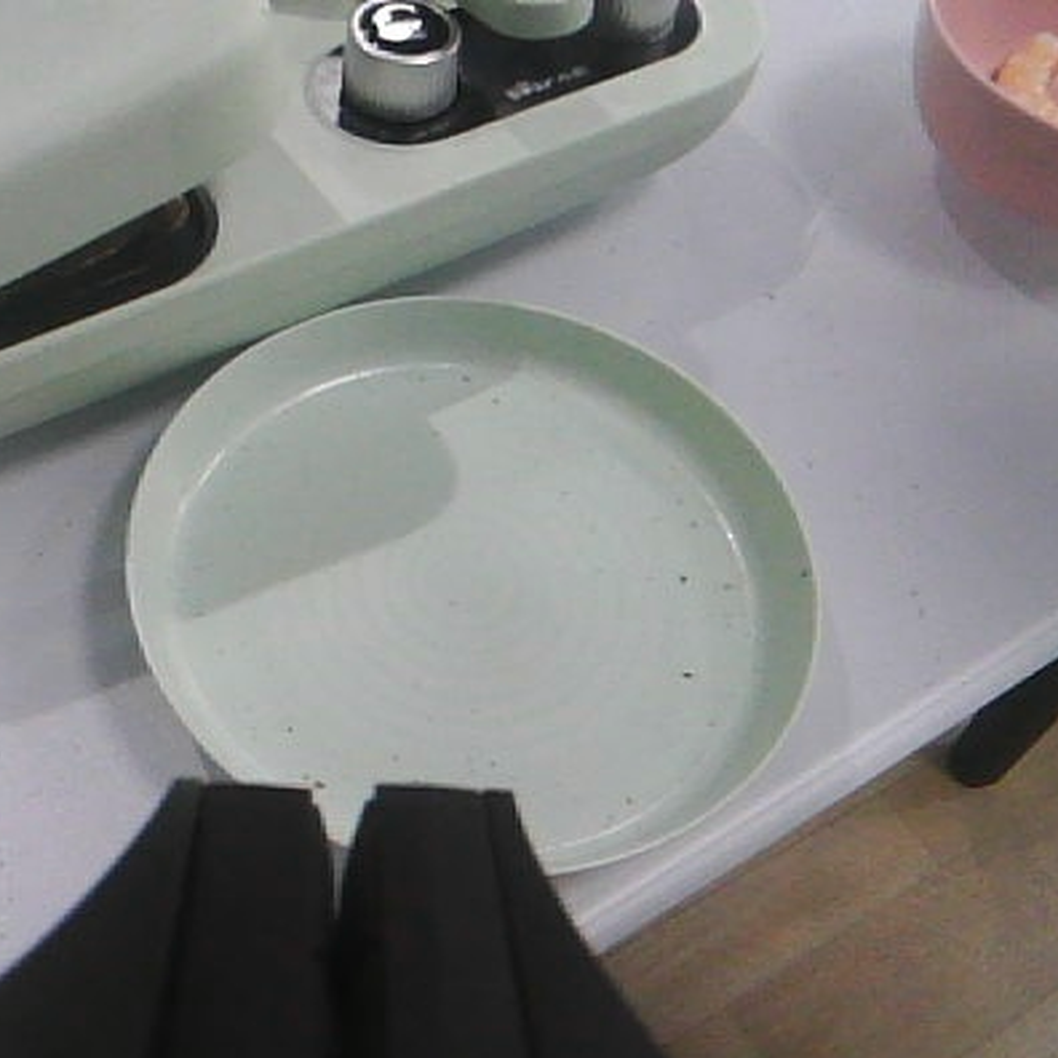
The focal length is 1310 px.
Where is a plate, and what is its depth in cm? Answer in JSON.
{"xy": [452, 541], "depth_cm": 37.1}
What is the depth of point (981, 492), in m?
0.398
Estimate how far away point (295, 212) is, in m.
0.363
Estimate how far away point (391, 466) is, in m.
0.384
